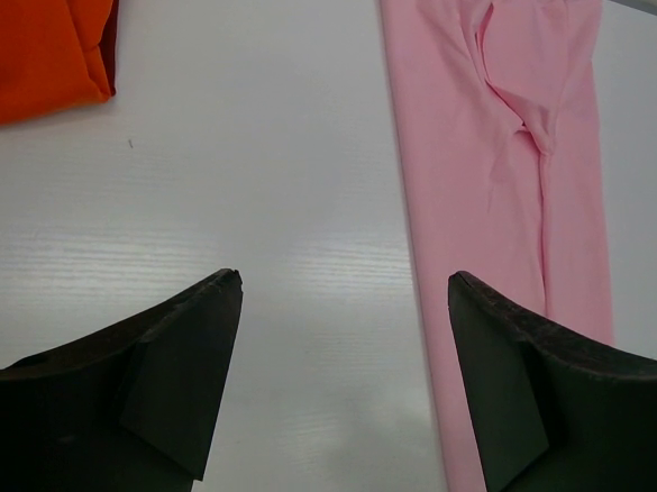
Lining my fingers up with the pink cloth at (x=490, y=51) takes a sideways move of 13.5 cm right.
The forward offset of the pink cloth from the gripper's fingertips along the gripper's axis is 33.4 cm.
